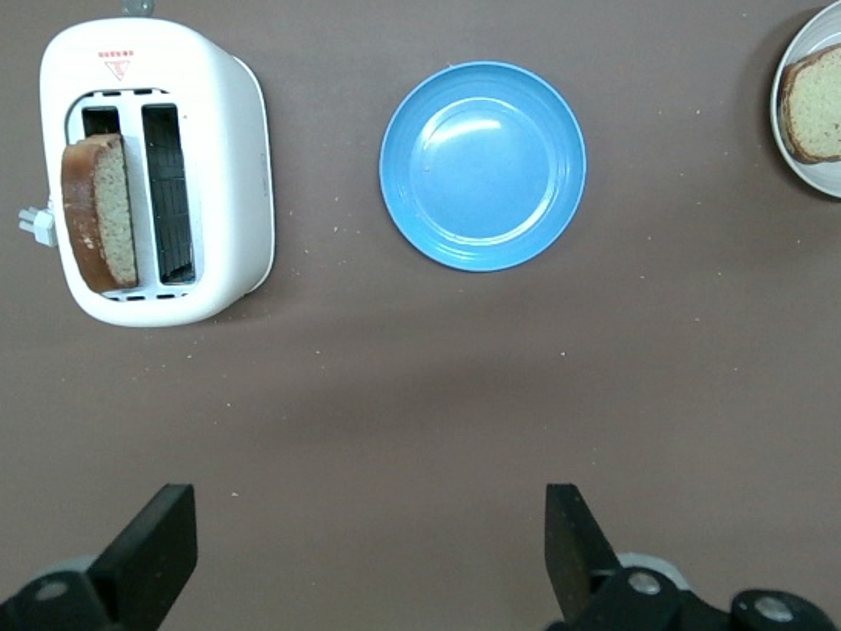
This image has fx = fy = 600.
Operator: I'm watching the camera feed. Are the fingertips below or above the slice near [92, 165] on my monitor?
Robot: Below
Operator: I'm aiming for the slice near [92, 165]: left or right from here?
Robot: left
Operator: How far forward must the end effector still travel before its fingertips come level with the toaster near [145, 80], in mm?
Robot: 264
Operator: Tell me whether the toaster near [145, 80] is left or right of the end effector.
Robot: left
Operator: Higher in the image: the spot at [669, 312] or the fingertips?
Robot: The spot at [669, 312]
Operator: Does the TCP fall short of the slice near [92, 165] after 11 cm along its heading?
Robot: Yes
